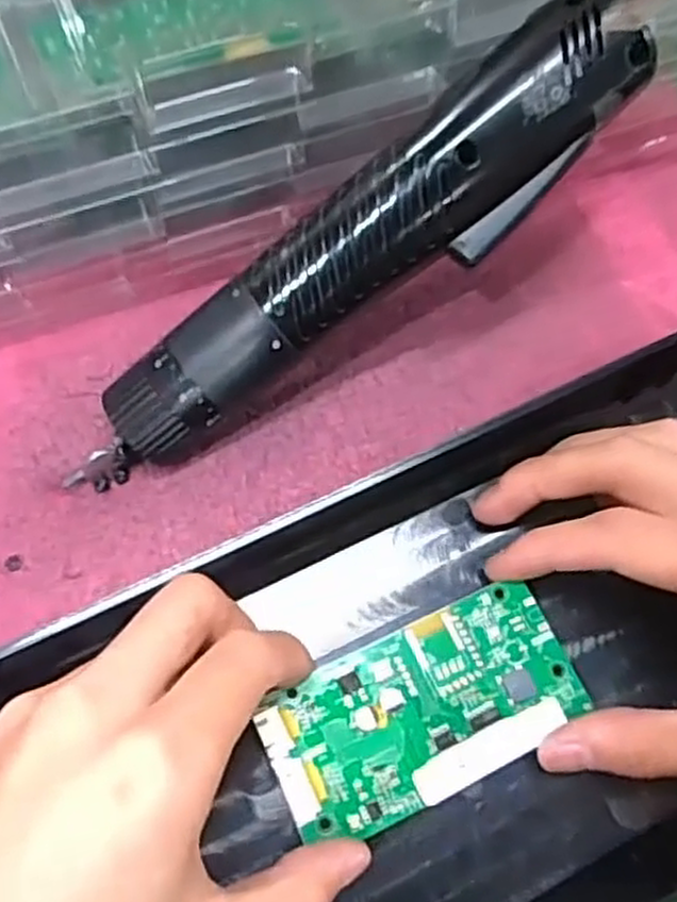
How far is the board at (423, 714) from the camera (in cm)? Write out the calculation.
Edges: (280, 789), (563, 647)
Actual size ≈ 9.4 cm
Size in pixels = sqrt((563 - 280)^2 + (789 - 647)^2) = 317 px
Focal length ≈ 820 px
Depth = focal length * actual size / size in pixels = 820 * 9.4 / 317 = 24.3 cm
